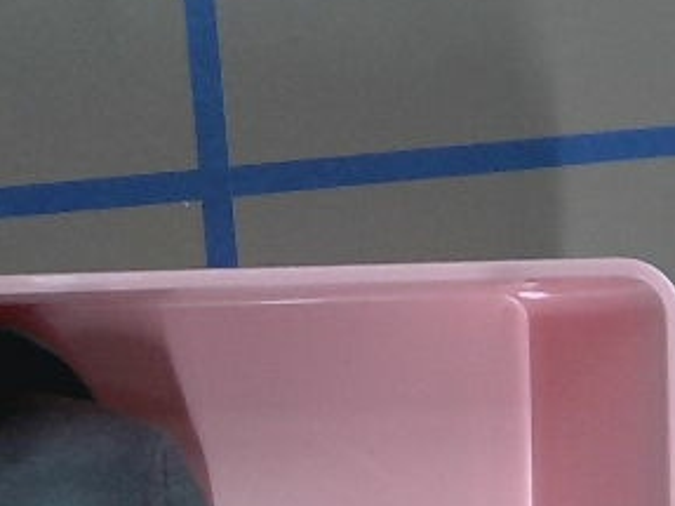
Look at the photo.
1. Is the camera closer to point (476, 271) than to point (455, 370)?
yes
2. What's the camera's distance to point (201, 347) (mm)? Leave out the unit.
350
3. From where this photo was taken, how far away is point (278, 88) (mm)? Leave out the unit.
355
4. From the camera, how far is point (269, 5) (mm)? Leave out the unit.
355
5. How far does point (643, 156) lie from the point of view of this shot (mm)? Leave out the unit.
365
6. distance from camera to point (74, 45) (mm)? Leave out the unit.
350
